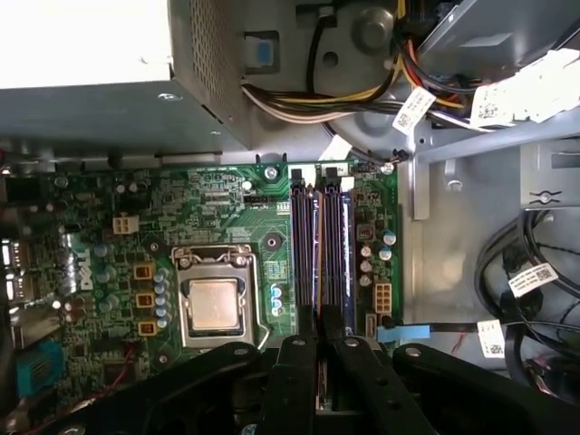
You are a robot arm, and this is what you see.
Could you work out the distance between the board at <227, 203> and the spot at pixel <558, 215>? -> 0.221 m
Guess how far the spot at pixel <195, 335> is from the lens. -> 0.229 m
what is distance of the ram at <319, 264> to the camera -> 0.203 m
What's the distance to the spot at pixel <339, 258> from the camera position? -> 0.204 m
